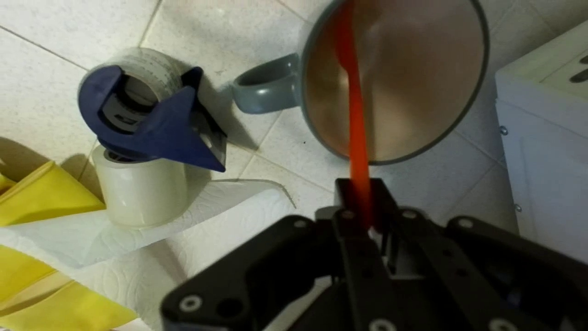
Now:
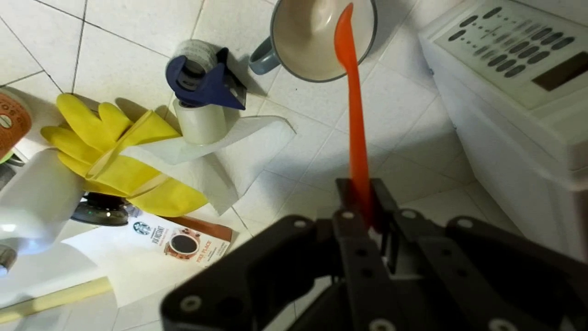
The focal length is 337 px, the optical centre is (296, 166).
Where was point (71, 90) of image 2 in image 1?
out of view
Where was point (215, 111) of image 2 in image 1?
[171, 172]
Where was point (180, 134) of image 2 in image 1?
[102, 206]
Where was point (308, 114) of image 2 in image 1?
[318, 180]
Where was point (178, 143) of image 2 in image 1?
[95, 222]
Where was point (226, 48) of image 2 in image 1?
[199, 69]
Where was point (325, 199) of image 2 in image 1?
hidden
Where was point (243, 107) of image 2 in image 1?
[221, 167]
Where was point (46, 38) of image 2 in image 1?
out of view
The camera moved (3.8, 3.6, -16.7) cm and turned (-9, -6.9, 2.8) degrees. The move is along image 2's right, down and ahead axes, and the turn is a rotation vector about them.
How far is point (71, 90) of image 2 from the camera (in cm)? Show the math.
Match in image 1: out of view, so can't triangulate
Depth by eye ≈ 41.3 cm
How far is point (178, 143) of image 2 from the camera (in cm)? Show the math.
Match in image 1: (95, 222)
Lens distortion: small
Corrected for the turn = (95, 222) rotated by (9, 6.9, -2.8) degrees = (151, 175)
Parallax in y = 175 − 143 = 32 px
Pixels from centre = 175 − 166 = 9 px
Depth = (focal length × move down − pixels from centre × move ahead) / parallax = (337 × 3.6 − 9 × (-16.7)) / 32 = (1213.2 − (-150.3)) / 32 = 1363.5 / 32 = 42.6 cm
